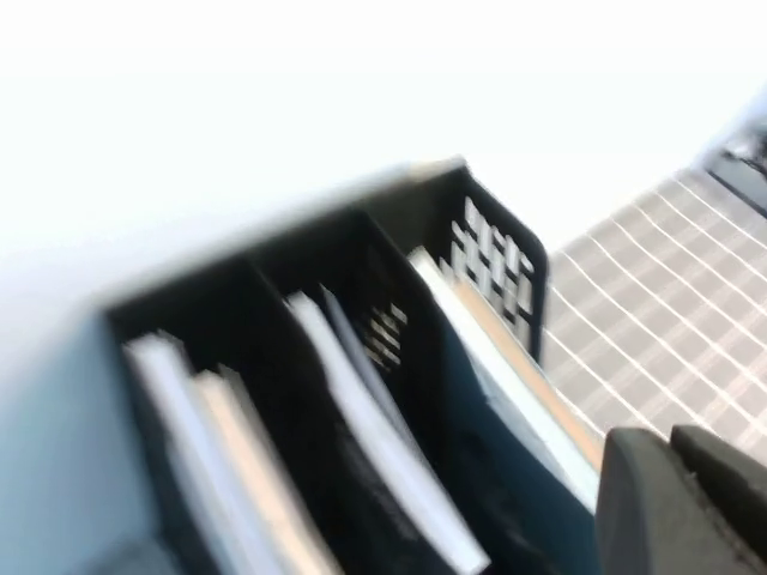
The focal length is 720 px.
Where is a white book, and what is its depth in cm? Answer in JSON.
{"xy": [414, 485], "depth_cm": 34.6}
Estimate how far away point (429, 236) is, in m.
0.527
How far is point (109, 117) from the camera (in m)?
0.313
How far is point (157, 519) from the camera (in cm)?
58.0
